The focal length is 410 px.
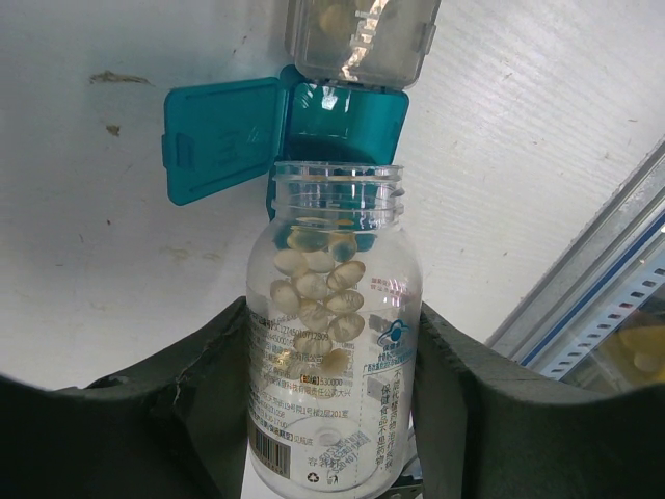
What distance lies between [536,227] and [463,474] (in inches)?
6.68

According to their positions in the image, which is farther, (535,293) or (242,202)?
(535,293)

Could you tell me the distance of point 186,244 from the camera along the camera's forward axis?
16.1 centimetres

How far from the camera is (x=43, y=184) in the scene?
132 millimetres

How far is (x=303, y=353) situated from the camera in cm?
10.0

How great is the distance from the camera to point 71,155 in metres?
0.129

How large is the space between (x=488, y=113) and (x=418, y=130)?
3.1 centimetres

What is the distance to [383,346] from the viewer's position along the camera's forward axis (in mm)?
102

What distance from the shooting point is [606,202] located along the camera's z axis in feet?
0.715

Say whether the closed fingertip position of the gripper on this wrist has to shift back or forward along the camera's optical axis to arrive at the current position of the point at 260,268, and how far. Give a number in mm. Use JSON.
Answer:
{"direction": "back", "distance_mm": 44}

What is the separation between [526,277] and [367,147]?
155mm

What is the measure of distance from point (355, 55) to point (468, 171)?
8.6 centimetres

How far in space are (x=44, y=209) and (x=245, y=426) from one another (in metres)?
0.100

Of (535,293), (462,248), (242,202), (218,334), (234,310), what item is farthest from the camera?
(535,293)

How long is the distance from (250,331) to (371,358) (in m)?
0.035

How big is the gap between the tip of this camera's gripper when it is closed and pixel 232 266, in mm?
51

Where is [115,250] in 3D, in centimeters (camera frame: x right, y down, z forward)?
(-8.3, -0.1, 15.4)

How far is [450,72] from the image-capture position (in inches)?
5.81

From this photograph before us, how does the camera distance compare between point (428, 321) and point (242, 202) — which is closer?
point (428, 321)

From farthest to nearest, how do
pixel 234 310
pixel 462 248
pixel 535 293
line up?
pixel 535 293, pixel 462 248, pixel 234 310

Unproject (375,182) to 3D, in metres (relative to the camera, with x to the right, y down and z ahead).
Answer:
(0.010, -0.018, 0.100)

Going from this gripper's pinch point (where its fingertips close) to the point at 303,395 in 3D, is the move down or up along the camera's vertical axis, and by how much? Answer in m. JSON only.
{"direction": "down", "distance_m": 0.017}

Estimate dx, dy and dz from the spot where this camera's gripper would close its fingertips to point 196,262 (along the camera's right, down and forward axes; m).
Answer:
(-0.056, -0.014, 0.019)

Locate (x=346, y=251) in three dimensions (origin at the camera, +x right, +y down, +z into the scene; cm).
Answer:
(0.3, -0.1, 9.9)

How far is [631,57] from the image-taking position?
0.541ft

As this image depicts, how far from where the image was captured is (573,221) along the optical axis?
21.9cm
